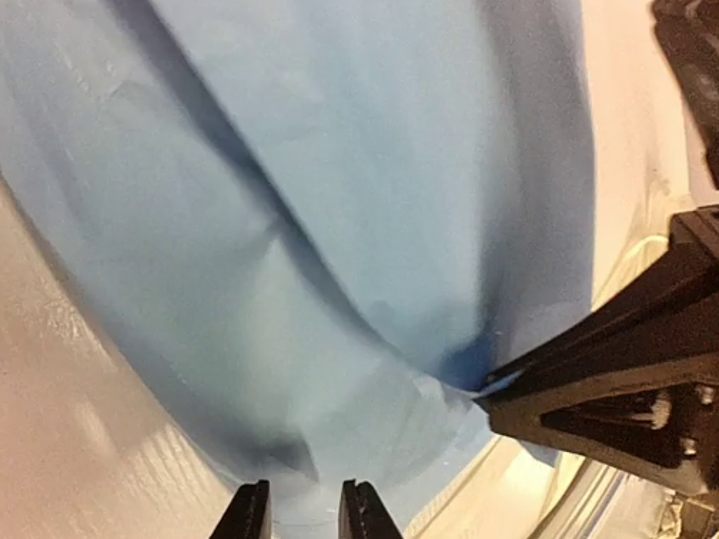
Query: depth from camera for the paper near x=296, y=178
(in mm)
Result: 123mm
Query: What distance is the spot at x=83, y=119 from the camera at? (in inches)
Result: 3.4in
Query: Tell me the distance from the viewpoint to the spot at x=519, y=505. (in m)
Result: 0.255m
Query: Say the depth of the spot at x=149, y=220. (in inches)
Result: 4.0in
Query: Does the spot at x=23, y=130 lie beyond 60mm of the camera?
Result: yes
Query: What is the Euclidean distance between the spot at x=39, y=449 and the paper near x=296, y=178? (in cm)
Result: 9.3cm
